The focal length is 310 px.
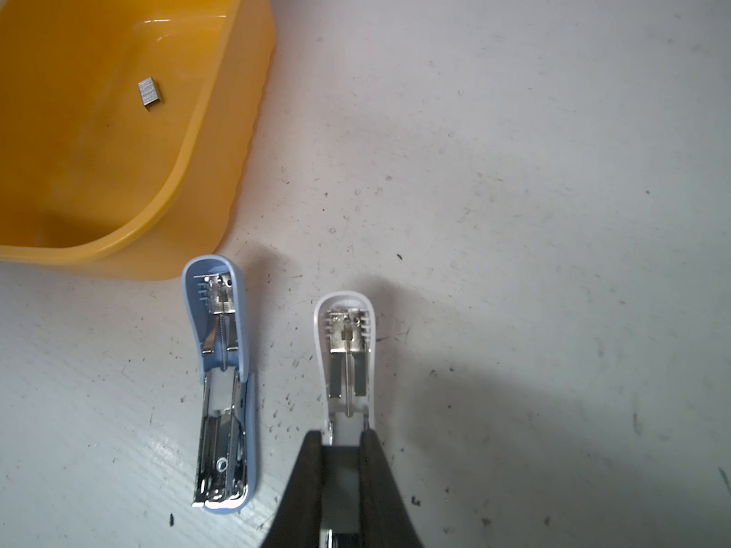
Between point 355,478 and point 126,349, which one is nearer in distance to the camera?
point 355,478

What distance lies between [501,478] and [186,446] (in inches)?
6.04

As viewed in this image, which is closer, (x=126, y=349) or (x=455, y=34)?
(x=126, y=349)

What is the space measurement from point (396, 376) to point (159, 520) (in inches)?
5.24

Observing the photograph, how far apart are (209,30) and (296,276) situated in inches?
8.99

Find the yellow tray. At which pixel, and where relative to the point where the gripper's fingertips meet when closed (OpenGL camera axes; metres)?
[230,142], offset (-0.070, 0.121, -0.078)

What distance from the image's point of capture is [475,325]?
0.550ft

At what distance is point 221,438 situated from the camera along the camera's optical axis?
0.459 ft

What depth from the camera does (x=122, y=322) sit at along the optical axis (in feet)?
0.57

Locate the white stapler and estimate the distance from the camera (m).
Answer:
(345, 350), 0.145 m

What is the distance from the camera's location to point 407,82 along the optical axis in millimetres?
222

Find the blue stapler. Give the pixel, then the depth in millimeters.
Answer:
(221, 379), 147 millimeters

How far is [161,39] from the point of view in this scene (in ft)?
0.82

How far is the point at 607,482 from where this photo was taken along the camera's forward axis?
145 millimetres

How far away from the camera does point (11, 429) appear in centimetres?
15.8

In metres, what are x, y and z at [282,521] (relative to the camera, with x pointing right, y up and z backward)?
(-0.017, -0.047, -0.062)

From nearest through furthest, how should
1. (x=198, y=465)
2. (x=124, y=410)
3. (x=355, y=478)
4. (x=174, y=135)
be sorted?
(x=355, y=478), (x=198, y=465), (x=124, y=410), (x=174, y=135)

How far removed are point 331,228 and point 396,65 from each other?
5.20 inches

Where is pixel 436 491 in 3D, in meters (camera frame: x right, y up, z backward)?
(0.031, -0.093, -0.145)

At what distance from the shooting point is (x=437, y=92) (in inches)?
8.57
